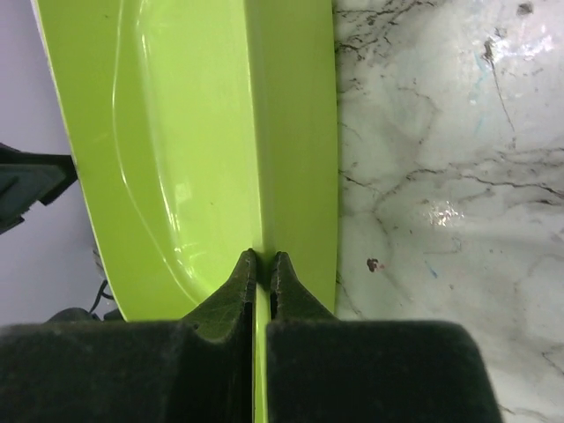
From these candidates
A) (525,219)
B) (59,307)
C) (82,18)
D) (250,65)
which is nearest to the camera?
(250,65)

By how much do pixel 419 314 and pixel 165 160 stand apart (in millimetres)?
267

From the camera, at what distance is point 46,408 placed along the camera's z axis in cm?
2.9

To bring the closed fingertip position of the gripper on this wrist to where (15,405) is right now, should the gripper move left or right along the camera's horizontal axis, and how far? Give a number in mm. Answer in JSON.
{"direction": "left", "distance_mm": 18}

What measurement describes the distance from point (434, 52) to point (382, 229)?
9.2 centimetres

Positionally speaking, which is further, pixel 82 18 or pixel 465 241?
pixel 82 18

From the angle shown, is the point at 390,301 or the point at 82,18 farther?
the point at 82,18

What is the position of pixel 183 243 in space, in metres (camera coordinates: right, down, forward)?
(-0.107, 0.031, 0.364)

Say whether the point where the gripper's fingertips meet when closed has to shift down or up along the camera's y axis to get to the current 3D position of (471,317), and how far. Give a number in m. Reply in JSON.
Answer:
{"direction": "down", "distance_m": 0.032}

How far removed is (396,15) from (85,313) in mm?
535

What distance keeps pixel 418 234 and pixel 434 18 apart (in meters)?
0.100

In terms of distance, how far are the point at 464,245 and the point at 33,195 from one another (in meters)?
0.348

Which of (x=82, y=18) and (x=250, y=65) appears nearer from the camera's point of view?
(x=250, y=65)

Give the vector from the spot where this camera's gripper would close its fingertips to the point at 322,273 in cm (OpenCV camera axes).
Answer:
(2.6, 1.3, 3.9)

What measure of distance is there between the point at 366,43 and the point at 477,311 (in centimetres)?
14.3

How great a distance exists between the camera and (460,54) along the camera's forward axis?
142 mm

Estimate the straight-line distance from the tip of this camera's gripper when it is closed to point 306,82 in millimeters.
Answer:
79

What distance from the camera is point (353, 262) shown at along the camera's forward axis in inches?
8.55

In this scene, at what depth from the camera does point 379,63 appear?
0.168 meters

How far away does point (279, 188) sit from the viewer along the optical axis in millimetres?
141

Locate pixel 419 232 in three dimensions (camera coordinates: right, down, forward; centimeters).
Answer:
(7.0, 0.9, 17.9)

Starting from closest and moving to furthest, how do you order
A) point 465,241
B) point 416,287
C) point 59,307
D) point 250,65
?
point 250,65, point 465,241, point 416,287, point 59,307

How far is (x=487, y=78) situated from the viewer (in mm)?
137

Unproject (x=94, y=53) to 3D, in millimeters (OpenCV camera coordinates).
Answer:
(-163, -138, 293)

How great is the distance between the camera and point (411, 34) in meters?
0.154

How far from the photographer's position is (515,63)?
13.0 cm

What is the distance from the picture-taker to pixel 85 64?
291 millimetres
